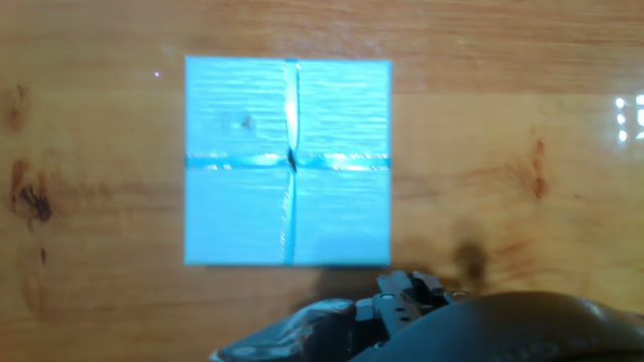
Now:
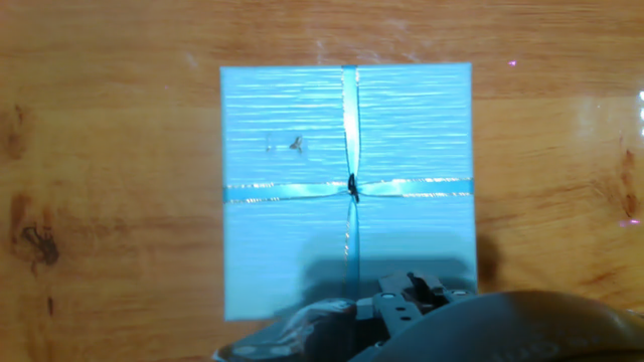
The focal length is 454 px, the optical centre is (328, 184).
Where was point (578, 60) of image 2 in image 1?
[498, 61]
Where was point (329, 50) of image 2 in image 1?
[286, 46]
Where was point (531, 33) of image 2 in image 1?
[460, 37]
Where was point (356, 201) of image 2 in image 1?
[294, 171]
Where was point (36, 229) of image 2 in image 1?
[32, 190]
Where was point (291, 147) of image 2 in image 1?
[242, 125]
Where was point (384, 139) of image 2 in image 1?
[319, 121]
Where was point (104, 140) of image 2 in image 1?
[92, 116]
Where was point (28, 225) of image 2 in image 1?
[26, 187]
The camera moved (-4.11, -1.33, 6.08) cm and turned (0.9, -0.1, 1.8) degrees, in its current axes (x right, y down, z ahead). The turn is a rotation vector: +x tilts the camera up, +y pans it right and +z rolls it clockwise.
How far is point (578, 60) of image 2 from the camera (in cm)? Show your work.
In image 1: (498, 61)
Lens distortion: small
With the camera's turn undone = (498, 61) rotated by (-0.9, 0.1, -1.8) degrees = (494, 63)
Shift in x = 494 - 578 = -84 px
Pixels from centre = 494 - 328 = 166 px
Depth = (focal length * move right - pixels from centre * move ahead) / shift = (454 * (-4.11) - 166 * 6.08) / (-84) = (-1865.94 - 1009.28) / (-84) = -2875.22 / (-84) = 34.2 cm
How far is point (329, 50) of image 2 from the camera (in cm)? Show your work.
In image 1: (286, 46)
Lens distortion: small
With the camera's turn undone = (286, 46) rotated by (-0.9, 0.1, -1.8) degrees = (283, 55)
Shift in x = 283 - 329 = -46 px
Pixels from centre = 283 - 328 = -45 px
Depth = (focal length * move right - pixels from centre * move ahead) / shift = (454 * (-4.11) - (-45) * 6.08) / (-46) = (-1865.94 - (-273.6)) / (-46) = -1592.34 / (-46) = 34.6 cm
